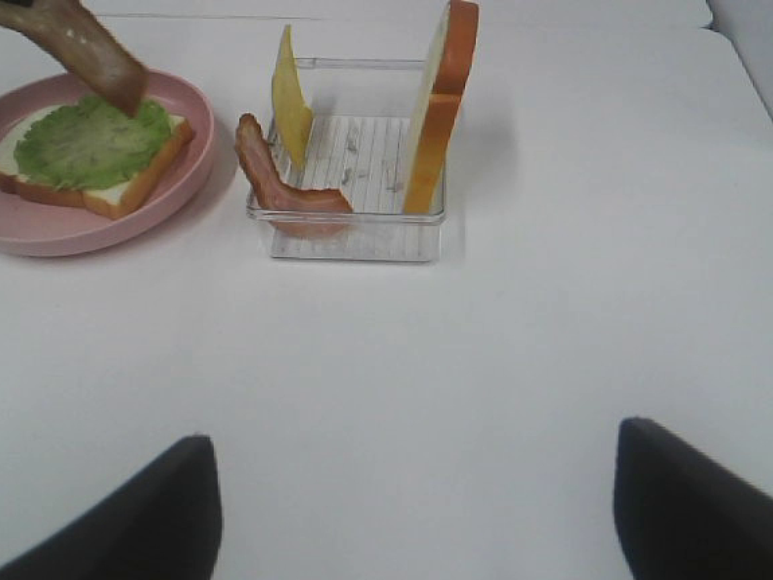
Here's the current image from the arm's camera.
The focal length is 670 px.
**With the photo rotated by two full turns, is the toy bread slice at 448,63 to the left or right of the smooth bacon strip at 274,194?**
Right.

**Would moving the smooth bacon strip at 274,194 leftward in the camera view bring it horizontally closer to the toy bread slice at 448,63?**
No.

**If you convert top-origin pixel y to y-up coordinates using y' = height - y, which has the larger y', the smooth bacon strip at 274,194 or the toy bread slice at 448,63?**
The toy bread slice.

**Rejecting the object shown lower in the frame, which of the toy bread slice at 448,63 or the smooth bacon strip at 274,194 would be chosen?**
The toy bread slice.

